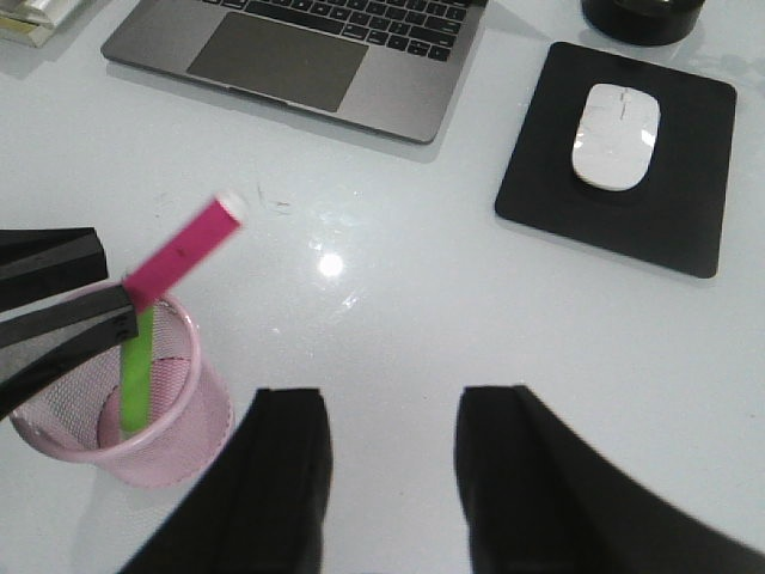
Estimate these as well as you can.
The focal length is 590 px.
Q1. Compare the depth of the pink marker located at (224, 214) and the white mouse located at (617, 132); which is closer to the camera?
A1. the pink marker

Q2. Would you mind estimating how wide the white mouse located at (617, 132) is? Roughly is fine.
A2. 6 centimetres

